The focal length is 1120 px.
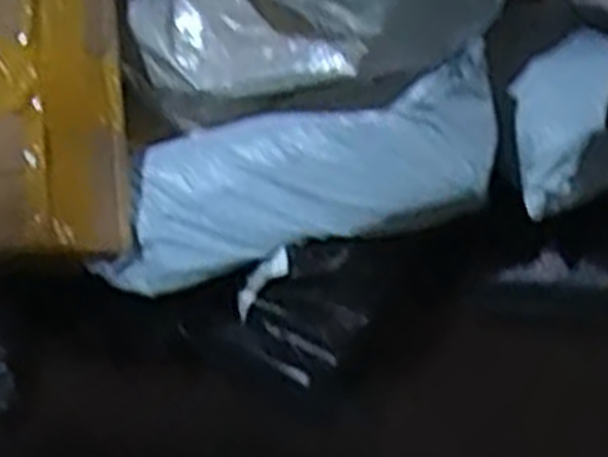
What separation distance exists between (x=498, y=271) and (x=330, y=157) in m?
0.173

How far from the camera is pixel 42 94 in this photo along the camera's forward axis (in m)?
0.768

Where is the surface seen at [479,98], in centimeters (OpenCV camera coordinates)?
(12.0, -8.8, 76.8)

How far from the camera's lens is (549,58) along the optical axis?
32.66 inches

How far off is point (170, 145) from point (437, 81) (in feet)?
0.655

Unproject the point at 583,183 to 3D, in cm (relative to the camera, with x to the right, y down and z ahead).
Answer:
(21.4, -3.4, 85.7)

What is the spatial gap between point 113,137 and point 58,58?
0.064m

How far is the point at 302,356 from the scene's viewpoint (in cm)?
81.8

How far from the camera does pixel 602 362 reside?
847 mm

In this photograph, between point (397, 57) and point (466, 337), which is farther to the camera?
point (466, 337)

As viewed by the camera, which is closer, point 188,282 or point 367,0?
point 367,0

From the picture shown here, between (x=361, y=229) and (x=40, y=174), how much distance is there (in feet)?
0.731

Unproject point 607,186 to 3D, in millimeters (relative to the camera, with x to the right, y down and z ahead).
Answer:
(236, -32, 870)

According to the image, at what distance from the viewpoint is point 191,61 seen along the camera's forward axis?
0.814m

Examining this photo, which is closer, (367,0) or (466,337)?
(367,0)

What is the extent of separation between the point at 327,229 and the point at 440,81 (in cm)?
12.9

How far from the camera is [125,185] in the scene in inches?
31.13

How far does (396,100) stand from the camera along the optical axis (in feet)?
2.535

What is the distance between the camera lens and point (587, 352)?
0.852 m

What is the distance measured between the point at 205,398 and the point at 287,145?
196 mm

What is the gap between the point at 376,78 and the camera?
751mm
